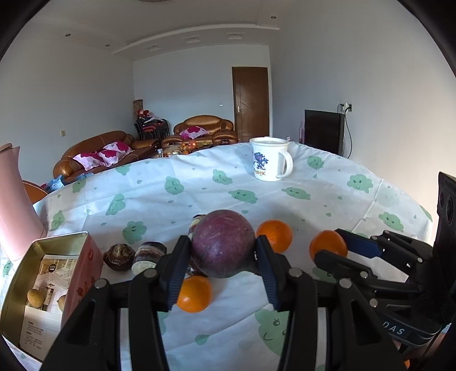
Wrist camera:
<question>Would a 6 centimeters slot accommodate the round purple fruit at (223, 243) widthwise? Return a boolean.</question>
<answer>True</answer>
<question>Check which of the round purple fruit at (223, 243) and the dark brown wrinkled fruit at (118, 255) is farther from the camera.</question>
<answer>The dark brown wrinkled fruit.</answer>
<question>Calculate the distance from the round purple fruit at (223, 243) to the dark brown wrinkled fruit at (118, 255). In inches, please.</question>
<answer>About 6.4 inches.</answer>
